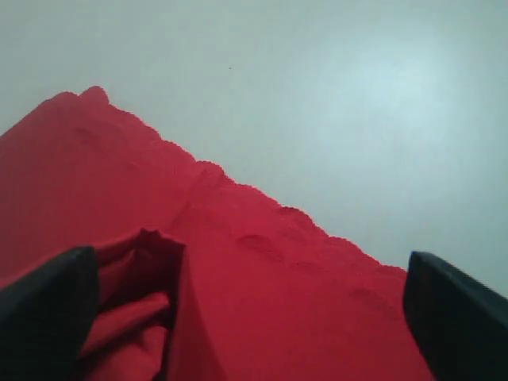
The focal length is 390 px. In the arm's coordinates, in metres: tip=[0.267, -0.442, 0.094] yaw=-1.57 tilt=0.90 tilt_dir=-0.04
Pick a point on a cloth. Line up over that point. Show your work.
Cloth: pixel (262, 271)
Spot straight below the gripper: (245, 336)
Gap right in the picture: about 0.010 m
Gap up in the picture: about 0.037 m
Picture right, in the arm's axes = (cos(yaw), sin(yaw)) = (cos(-1.57), sin(-1.57)) = (0.001, -1.000)
Picture up, in the arm's axes = (-sin(yaw), cos(yaw)) = (1.000, 0.001)
Move = gap right * picture right + gap up * picture up = 0.010 * (0.001, -1.000) + 0.037 * (1.000, 0.001) = (0.037, -0.010) m
Target = tip + move = (0.267, -0.442) + (0.037, -0.010) = (0.304, -0.452) m
Distance to move = sqrt(0.037^2 + (-0.010)^2) = 0.038 m
Already lined up (within 0.02 m)? 0.038 >= 0.02, so no
